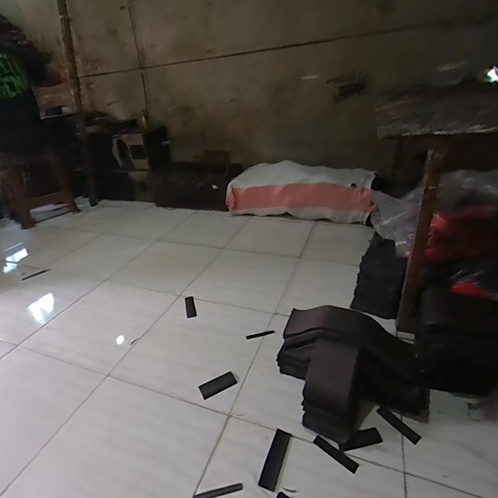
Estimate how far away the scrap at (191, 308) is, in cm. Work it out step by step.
Endpoints: (188, 296), (192, 318)
Actual span ≈ 8.5 cm
Apparent span = sqrt((192 - 188)^2 + (318 - 296)^2) = 22 px
Focal length ≈ 300 px
Distance = focal length * actual span / apparent span = 300 * 8.5 / 22 = 115.9 cm
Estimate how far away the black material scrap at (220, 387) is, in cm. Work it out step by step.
Endpoints: (200, 393), (235, 376)
Actual span ≈ 10.8 cm
Apparent span = sqrt((235 - 200)^2 + (393 - 376)^2) = 39 px
Distance = focal length * actual span / apparent span = 300 * 10.8 / 39 = 83.1 cm
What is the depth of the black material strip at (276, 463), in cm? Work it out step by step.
Endpoints: (283, 431), (265, 489)
Actual span ≈ 13.7 cm
Apparent span = sqrt((283 - 265)^2 + (489 - 431)^2) = 61 px
Distance = focal length * actual span / apparent span = 300 * 13.7 / 61 = 67.4 cm
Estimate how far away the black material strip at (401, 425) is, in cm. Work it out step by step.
Endpoints: (378, 407), (418, 441)
Actual span ≈ 12.4 cm
Apparent span = sqrt((418 - 378)^2 + (441 - 407)^2) = 52 px
Distance = focal length * actual span / apparent span = 300 * 12.4 / 52 = 71.5 cm
